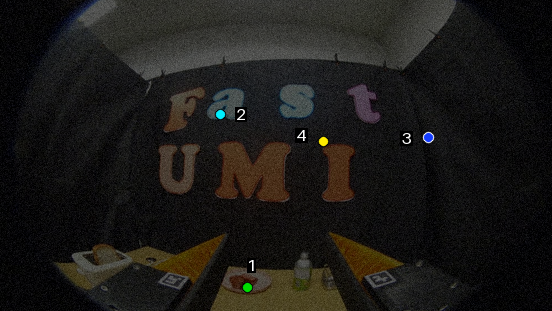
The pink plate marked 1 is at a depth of 0.489 meters.
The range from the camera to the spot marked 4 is 0.933 meters.
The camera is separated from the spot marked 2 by 1.060 meters.
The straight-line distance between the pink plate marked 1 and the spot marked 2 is 1.037 meters.
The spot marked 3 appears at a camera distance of 0.769 meters.
